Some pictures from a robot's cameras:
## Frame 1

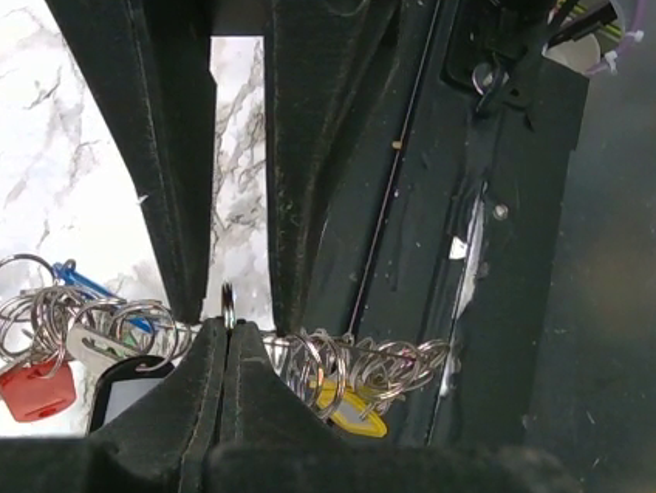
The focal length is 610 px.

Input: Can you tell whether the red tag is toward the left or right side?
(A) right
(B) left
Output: B
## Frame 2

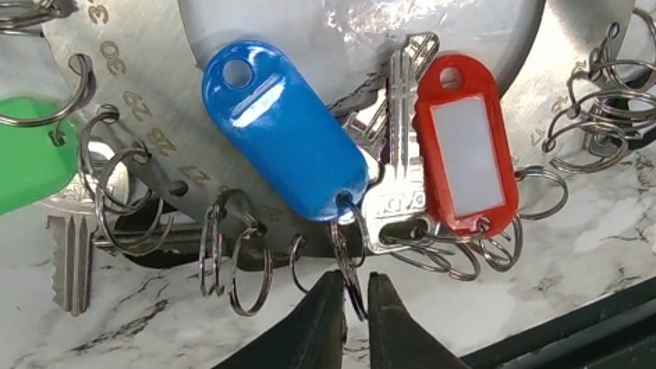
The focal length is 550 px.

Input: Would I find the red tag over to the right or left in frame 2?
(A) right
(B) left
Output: A
